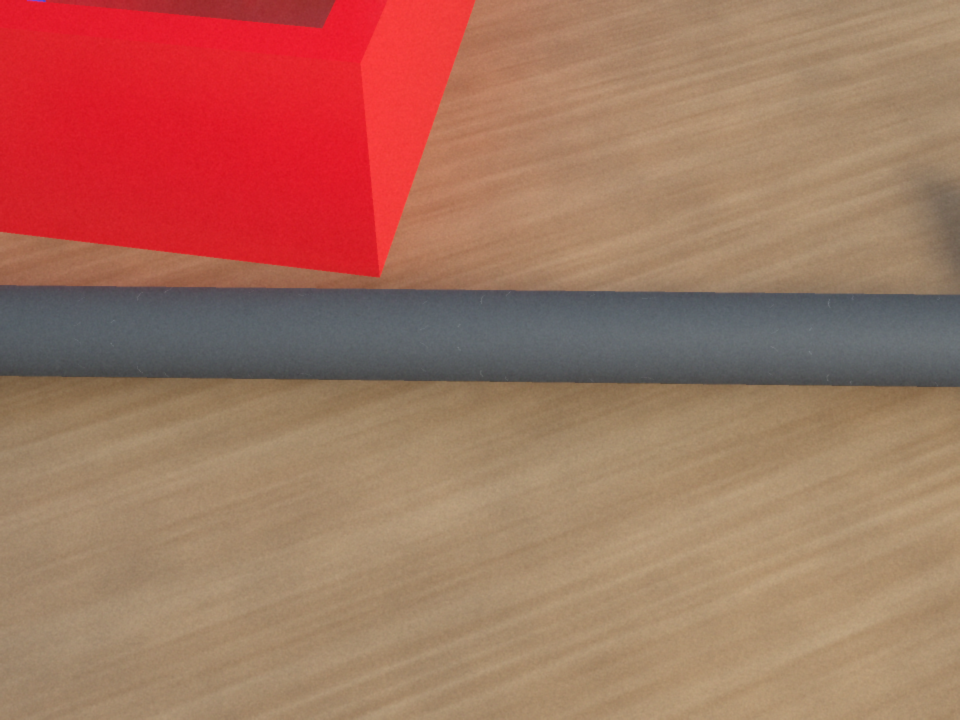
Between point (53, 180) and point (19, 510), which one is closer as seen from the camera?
point (19, 510)

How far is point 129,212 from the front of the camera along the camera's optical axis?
0.385 m

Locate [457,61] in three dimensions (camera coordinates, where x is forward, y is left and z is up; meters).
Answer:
(0.462, 0.008, 0.106)

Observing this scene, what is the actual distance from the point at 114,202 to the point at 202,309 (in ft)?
0.210

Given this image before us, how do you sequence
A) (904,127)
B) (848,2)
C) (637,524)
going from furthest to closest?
(848,2)
(904,127)
(637,524)

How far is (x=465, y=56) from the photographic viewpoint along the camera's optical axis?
46.4 centimetres

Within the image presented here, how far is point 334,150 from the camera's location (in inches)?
13.90

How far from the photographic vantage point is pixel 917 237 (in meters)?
0.395

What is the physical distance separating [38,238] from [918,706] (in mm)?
283

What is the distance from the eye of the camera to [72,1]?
19.14 inches

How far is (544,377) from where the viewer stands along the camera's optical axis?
1.129ft

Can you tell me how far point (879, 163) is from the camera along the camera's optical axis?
420mm

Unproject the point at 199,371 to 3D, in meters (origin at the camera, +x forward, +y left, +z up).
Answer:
(0.345, 0.075, -0.003)

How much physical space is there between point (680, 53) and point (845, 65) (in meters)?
0.058

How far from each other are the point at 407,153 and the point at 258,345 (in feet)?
0.308

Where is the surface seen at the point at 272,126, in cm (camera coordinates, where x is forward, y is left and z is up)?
(35.1, 5.6, 6.3)

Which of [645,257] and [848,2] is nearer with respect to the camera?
[645,257]

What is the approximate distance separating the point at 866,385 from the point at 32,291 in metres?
0.224

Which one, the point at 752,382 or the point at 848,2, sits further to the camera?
the point at 848,2

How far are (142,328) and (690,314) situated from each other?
14.3cm

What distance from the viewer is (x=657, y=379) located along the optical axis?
344mm

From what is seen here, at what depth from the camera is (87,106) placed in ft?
1.174

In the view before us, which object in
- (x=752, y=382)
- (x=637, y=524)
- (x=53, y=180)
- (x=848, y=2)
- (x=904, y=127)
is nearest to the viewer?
(x=637, y=524)
